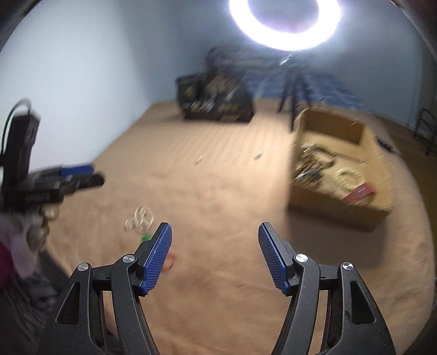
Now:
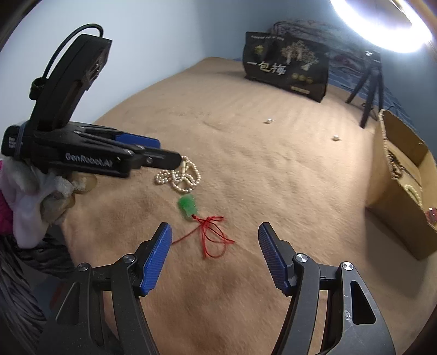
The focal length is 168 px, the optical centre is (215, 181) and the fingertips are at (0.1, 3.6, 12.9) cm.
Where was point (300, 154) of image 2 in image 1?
[223, 182]
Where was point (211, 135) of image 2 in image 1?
[157, 184]
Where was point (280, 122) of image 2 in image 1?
[208, 158]
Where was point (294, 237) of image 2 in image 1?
[219, 247]
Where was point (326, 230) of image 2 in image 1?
[247, 235]
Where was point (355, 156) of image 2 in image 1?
[277, 166]
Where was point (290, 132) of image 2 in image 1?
[216, 165]
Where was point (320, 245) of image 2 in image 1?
[242, 248]
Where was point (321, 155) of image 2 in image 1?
[242, 176]
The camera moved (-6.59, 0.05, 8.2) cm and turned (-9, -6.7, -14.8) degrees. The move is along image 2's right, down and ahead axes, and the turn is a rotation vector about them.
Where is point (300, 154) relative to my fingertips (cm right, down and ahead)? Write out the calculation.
Same point in image 1: (223, 182)
Lens distortion: too large to triangulate
Depth by eye ≈ 21.6 cm
Right of the camera ≈ 12.1 cm
Down from the camera ≈ -3.8 cm
From the fingertips = (right, down, depth) - fingertips = (12.1, -3.8, 21.6) - (0.1, 3.6, 12.9) = (12.0, -7.4, 8.7) cm
If I closed now, would that point be between the fingertips? no
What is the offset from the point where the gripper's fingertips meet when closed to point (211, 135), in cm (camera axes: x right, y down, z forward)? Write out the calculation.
Same point in image 1: (157, 184)
Lens distortion: too large to triangulate
Depth by eye ≈ 26.2 cm
Right of the camera ≈ -0.6 cm
Down from the camera ≈ -7.4 cm
From the fingertips = (right, down, depth) - fingertips = (-0.6, -7.4, 26.2) - (0.1, 3.6, 12.9) = (-0.7, -11.0, 13.3) cm
If I closed now, would that point be between the fingertips? no
